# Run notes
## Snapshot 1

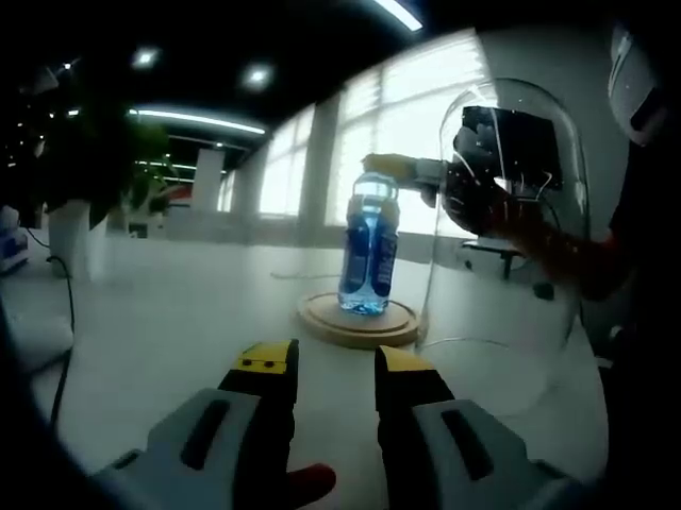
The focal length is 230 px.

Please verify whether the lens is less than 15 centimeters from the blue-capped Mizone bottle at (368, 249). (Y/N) N
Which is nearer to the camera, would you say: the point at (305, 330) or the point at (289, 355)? Of the point at (305, 330) and the point at (289, 355), the shallower in depth is the point at (289, 355).
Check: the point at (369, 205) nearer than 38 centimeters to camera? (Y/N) Y
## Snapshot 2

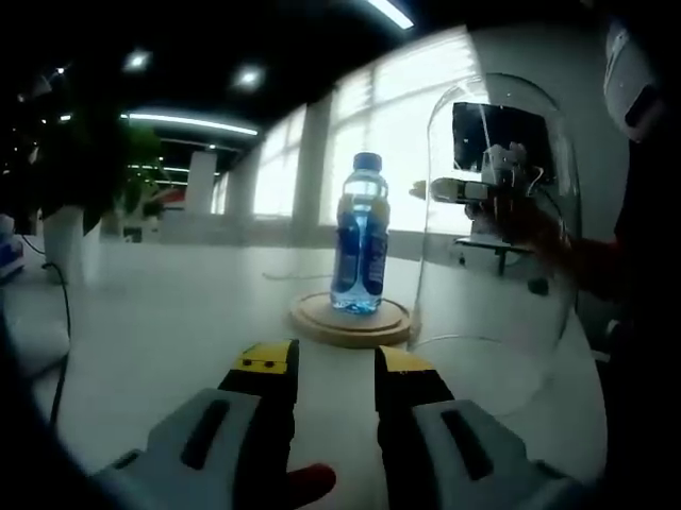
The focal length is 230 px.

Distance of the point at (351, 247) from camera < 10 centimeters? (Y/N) N
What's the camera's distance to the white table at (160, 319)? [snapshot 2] Seen from the camera, the white table at (160, 319) lies at a depth of 21.8 centimeters.
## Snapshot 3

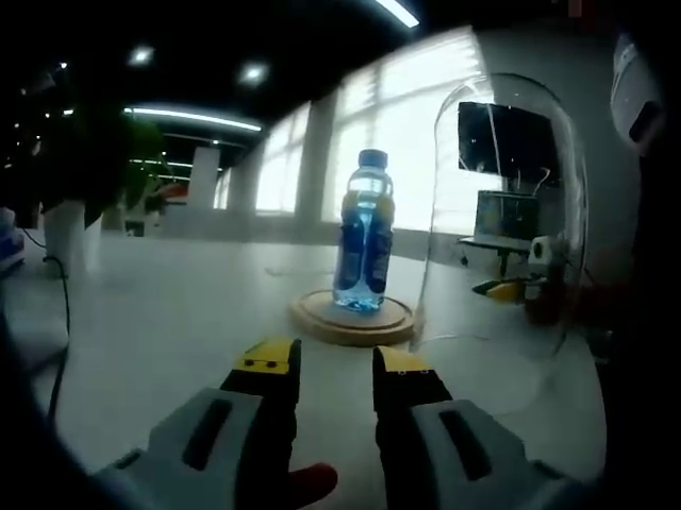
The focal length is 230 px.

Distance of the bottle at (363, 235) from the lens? Measured from the camera, the bottle at (363, 235) is 26.7 centimeters away.
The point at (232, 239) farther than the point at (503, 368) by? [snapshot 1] From the viewpoint, the point at (232, 239) is farther than the point at (503, 368) by approximately 87.5 centimeters.
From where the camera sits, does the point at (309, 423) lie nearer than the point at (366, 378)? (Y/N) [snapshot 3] Y
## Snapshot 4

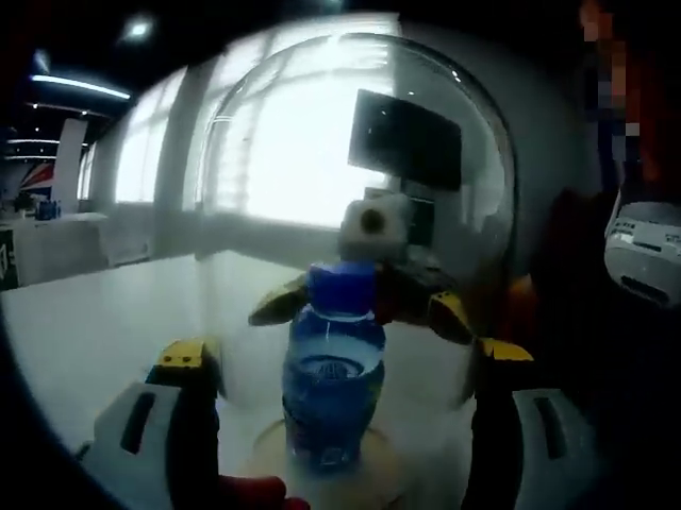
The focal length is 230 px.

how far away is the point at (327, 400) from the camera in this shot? The picture puts the point at (327, 400) at a depth of 10.2 centimeters.
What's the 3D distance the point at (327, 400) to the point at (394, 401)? The Euclidean distance from the point at (327, 400) to the point at (394, 401) measures 24.2 centimeters.
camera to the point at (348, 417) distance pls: From the lens, the point at (348, 417) is about 10.3 centimeters away.
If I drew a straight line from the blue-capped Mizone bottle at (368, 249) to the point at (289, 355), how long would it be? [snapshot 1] The real-world distance between the blue-capped Mizone bottle at (368, 249) and the point at (289, 355) is approximately 19.4 centimeters.
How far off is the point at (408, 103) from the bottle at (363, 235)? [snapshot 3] The distance of the bottle at (363, 235) from the point at (408, 103) is about 183.3 centimeters.
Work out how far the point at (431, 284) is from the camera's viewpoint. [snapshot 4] The point at (431, 284) has a depth from the camera of 18.2 centimeters.
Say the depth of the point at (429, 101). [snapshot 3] Along the camera's viewing axis, the point at (429, 101) is 140.2 centimeters out.
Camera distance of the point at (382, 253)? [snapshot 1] In camera coordinates, the point at (382, 253) has a depth of 27.5 centimeters.
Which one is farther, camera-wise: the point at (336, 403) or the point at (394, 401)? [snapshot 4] Measured from the camera, the farther of the point at (336, 403) and the point at (394, 401) is the point at (394, 401).
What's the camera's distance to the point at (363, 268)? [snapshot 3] Measured from the camera, the point at (363, 268) is 27.4 centimeters away.
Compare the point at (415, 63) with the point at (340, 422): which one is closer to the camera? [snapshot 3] Looking at the point at (415, 63) and the point at (340, 422), what sits nearer the lens is the point at (340, 422).
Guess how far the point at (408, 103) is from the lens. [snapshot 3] Along the camera's viewing axis, the point at (408, 103) is 155.6 centimeters out.
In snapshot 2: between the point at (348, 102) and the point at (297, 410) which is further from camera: Of the point at (348, 102) and the point at (297, 410), the one farther from the camera is the point at (348, 102).
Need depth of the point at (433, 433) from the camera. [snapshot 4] Looking through the camera, the point at (433, 433) is about 20.7 centimeters away.
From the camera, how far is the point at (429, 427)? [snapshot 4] The range from the camera to the point at (429, 427) is 21.8 centimeters.
